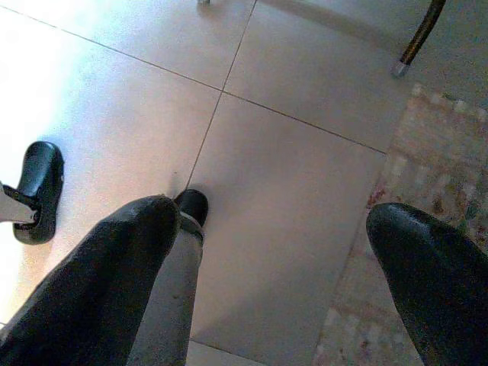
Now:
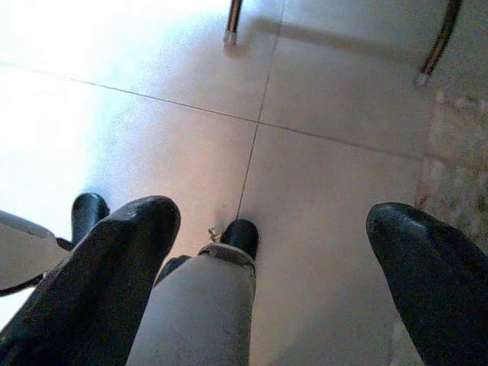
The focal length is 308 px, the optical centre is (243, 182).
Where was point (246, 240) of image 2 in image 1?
[196, 209]
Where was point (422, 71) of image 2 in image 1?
[401, 60]
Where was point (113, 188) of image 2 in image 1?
[68, 139]
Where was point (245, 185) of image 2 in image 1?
[200, 154]
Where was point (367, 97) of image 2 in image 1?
[339, 79]
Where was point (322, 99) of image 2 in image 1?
[292, 76]
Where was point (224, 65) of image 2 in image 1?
[194, 26]
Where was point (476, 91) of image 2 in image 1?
[454, 89]
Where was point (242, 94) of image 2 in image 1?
[209, 59]
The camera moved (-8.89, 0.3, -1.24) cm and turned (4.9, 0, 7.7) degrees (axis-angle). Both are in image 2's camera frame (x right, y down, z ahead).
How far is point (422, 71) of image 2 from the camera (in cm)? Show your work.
Match in image 1: (401, 60)
Lens distortion: small
Without the rotation = (401, 60) rotated by (-4.9, 0, -7.7) degrees = (380, 70)
Parallax in x = 380 - 422 = -42 px
Pixels from centre = 380 - 243 = 137 px
Depth = (focal length * move right - pixels from centre * move ahead) / parallax = (308 * (-8.89) - 137 * (-1.24)) / (-42) = (-2738.12 - (-169.88)) / (-42) = -2568.24 / (-42) = 61.1 cm
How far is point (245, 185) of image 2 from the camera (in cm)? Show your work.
Match in image 1: (200, 154)
Lens distortion: small
Without the rotation = (200, 154) rotated by (-4.9, 0, -7.7) degrees = (199, 186)
Parallax in x = 199 - 245 = -46 px
Pixels from centre = 199 - 243 = -44 px
Depth = (focal length * move right - pixels from centre * move ahead) / parallax = (308 * (-8.89) - (-44) * (-1.24)) / (-46) = (-2738.12 - 54.56) / (-46) = -2792.68 / (-46) = 60.7 cm
